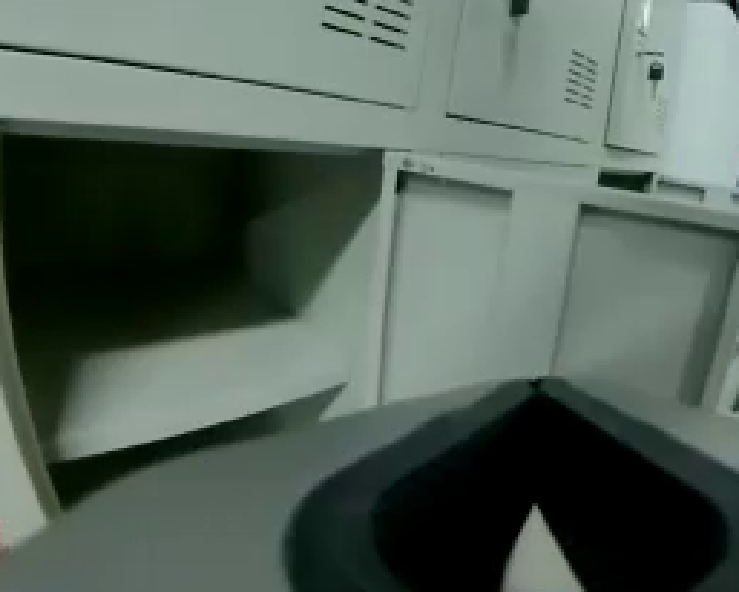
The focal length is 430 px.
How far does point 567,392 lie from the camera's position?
3.93 inches

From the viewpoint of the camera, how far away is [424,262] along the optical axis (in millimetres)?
333

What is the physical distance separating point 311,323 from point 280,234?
0.11 metres

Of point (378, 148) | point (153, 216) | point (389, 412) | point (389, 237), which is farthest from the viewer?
point (153, 216)

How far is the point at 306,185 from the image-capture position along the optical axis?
18.26 inches

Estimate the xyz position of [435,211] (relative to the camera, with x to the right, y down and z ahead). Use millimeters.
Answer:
(47, -61, 317)

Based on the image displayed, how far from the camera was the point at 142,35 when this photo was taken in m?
0.20

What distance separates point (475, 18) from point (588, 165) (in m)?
0.27

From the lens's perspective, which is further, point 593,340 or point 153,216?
point 153,216

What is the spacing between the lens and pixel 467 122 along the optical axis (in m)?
0.34

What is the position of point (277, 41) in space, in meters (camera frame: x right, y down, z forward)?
(-0.062, -0.141, 0.232)

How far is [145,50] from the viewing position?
0.20m

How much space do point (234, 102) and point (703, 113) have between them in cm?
81.2

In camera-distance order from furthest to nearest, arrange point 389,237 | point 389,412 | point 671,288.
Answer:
point 389,237
point 671,288
point 389,412

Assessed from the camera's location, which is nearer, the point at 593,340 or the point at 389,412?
the point at 389,412

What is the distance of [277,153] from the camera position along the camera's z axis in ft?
1.70

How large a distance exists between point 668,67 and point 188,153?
77.3 cm

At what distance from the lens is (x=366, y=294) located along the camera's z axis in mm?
404

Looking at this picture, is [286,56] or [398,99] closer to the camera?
[286,56]

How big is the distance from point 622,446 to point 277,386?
354mm

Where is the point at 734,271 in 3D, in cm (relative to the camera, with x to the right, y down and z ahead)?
(21.1, -0.2, 20.0)

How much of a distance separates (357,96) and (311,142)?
0.144 ft

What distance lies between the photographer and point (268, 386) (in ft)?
1.32
